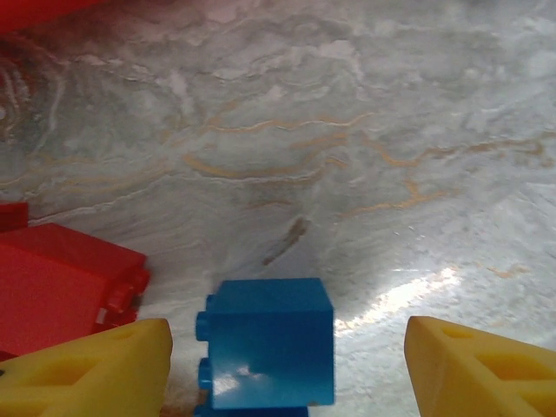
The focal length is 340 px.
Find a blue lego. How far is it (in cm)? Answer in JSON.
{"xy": [267, 329], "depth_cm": 10.3}
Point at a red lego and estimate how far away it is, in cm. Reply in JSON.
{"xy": [70, 284], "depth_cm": 9.9}
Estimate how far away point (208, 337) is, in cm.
10.4
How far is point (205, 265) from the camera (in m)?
0.132
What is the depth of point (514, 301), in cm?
13.6
